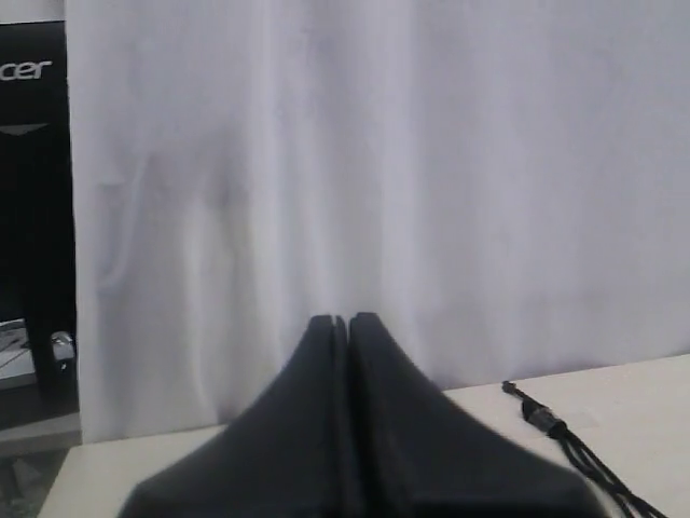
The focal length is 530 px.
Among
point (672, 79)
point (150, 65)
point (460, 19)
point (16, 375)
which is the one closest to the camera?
point (150, 65)

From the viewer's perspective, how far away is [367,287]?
0.720 metres

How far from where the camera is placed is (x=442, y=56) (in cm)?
67.3

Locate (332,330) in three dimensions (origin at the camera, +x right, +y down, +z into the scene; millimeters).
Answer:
(-2, 19, 105)

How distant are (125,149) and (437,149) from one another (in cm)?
38.5

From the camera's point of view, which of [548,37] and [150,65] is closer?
[150,65]

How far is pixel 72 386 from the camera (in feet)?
2.685

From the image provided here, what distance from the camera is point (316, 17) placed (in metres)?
0.637

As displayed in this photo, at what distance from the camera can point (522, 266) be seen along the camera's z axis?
29.75 inches

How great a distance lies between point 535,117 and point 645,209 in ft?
0.728

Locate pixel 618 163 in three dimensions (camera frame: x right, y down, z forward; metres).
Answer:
(0.384, -0.100, 0.748)

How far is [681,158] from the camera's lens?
2.497ft

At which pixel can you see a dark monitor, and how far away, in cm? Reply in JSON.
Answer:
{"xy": [32, 216], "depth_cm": 72.7}

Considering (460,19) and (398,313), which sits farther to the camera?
(398,313)

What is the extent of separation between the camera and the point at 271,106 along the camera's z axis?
644 mm

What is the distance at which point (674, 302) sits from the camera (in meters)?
0.809

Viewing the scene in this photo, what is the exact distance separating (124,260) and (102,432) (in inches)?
9.21

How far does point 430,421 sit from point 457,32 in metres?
0.673
